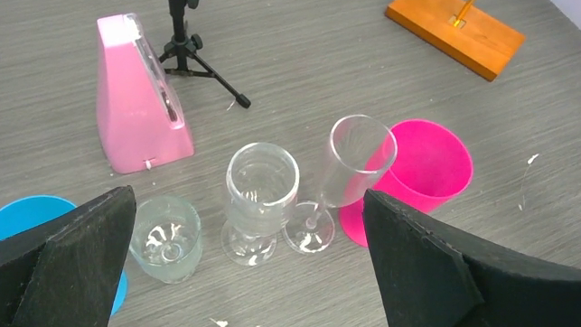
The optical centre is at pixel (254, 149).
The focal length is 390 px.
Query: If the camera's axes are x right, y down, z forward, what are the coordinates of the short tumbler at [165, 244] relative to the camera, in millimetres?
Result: (-91, 97, 399)
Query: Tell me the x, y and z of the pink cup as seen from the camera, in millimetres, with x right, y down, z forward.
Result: (180, 27, 402)
